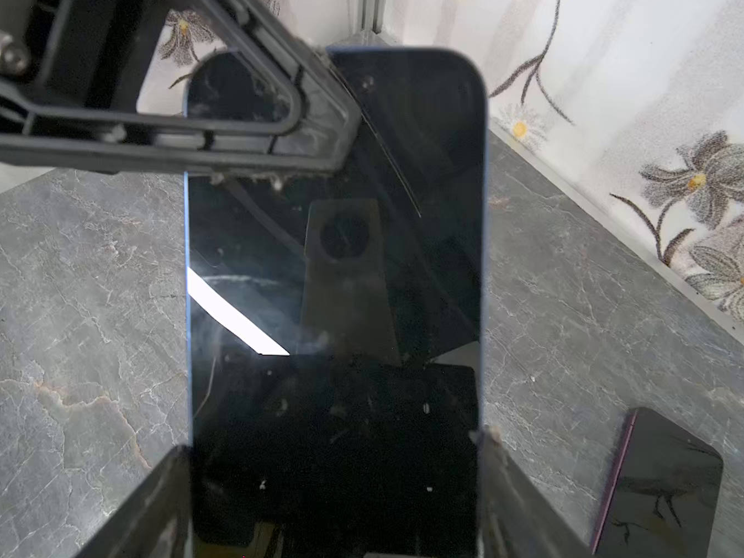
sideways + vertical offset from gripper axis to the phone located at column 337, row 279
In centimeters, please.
0.3 cm to the right, 3.9 cm up

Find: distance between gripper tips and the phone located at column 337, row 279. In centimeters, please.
4.4 cm

